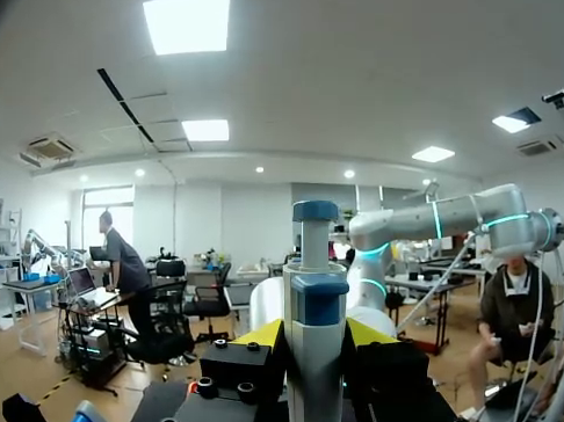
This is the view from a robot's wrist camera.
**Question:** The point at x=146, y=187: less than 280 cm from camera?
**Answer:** no

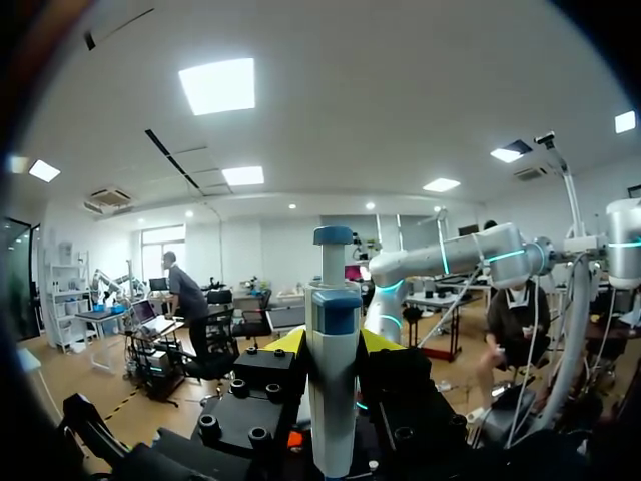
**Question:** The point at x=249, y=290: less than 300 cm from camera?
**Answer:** no

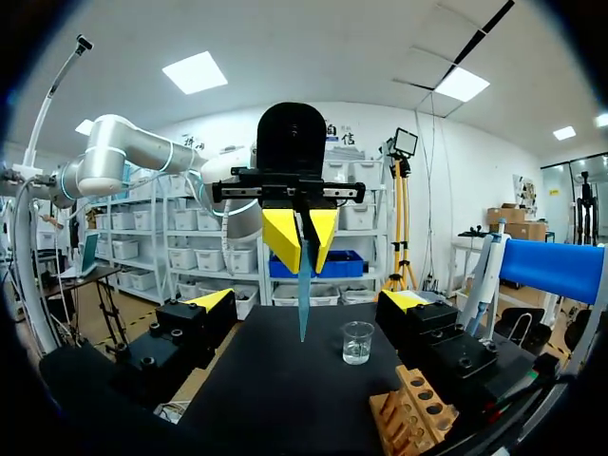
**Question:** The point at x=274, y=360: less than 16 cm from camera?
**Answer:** no

